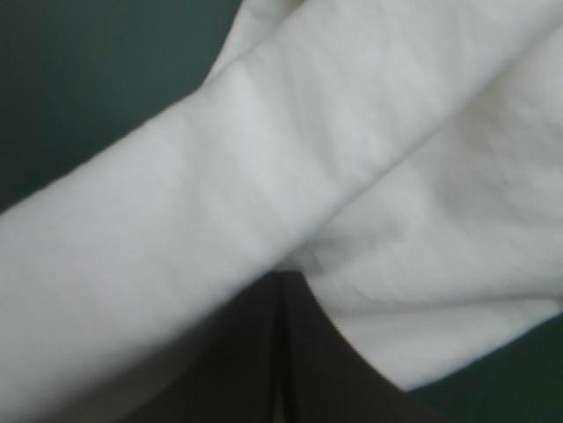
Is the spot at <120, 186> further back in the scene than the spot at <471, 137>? No
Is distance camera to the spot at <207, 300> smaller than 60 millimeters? No
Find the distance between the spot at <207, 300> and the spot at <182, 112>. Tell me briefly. Around 44 millimeters.
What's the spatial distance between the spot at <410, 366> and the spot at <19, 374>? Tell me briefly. Around 98 millimeters, point to point.
